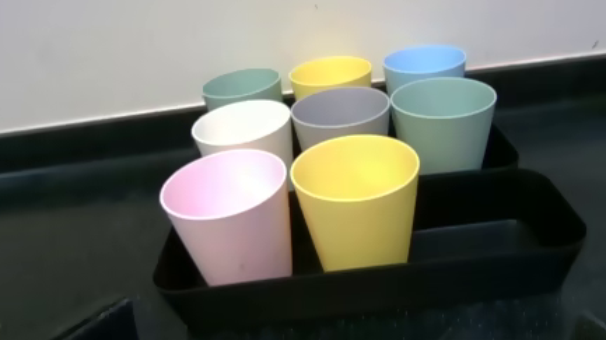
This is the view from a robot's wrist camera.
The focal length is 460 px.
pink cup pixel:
(230, 218)
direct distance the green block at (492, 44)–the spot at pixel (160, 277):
Not visible
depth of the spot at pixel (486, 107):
32.3 cm
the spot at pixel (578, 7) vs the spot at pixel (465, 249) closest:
The spot at pixel (465, 249)
